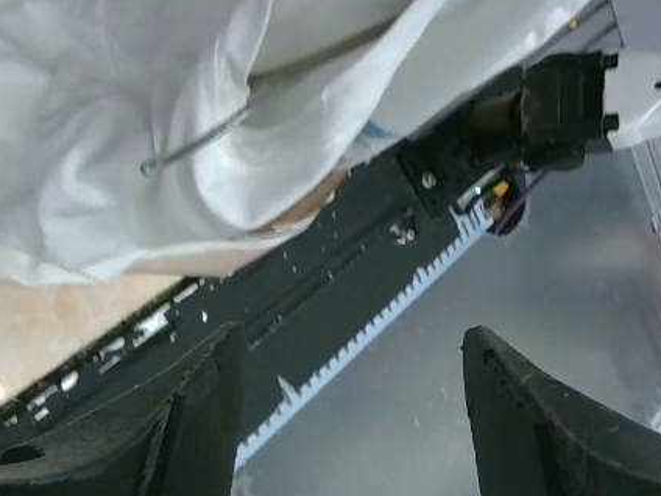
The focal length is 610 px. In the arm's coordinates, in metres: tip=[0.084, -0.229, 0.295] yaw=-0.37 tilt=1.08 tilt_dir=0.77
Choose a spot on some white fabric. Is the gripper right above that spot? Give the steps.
White fabric: pixel (21, 69)
Where the gripper would land: (84, 316)
Error right in the picture: about -0.046 m
Error up in the picture: about 0.130 m
Picture right, in the arm's axes = (cos(yaw), sin(yaw)) = (cos(-0.37), sin(-0.37)) = (0.932, -0.362)
Picture up, in the arm's axes = (-sin(yaw), cos(yaw)) = (0.362, 0.932)
Move = error right * picture right + error up * picture up = -0.046 * (0.932, -0.362) + 0.130 * (0.362, 0.932) = (0.004, 0.138) m
Target = tip + move = (0.084, -0.229) + (0.004, 0.138) = (0.088, -0.091) m
Distance to move = sqrt(0.004^2 + 0.138^2) = 0.138 m
Lined up (within 0.02 m)? 0.138 >= 0.02, so no
